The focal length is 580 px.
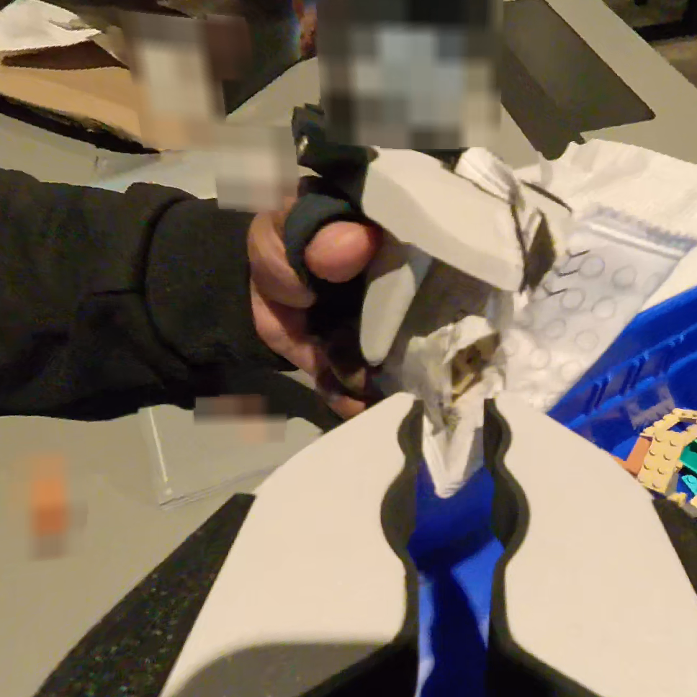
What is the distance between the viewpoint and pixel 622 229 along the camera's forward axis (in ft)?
0.39

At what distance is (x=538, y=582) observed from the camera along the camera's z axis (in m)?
0.07

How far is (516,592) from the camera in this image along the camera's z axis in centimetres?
7.1

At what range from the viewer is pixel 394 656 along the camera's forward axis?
0.213 ft

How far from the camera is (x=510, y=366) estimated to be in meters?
0.14

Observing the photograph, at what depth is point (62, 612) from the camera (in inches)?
11.26

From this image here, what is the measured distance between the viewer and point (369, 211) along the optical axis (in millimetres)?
168
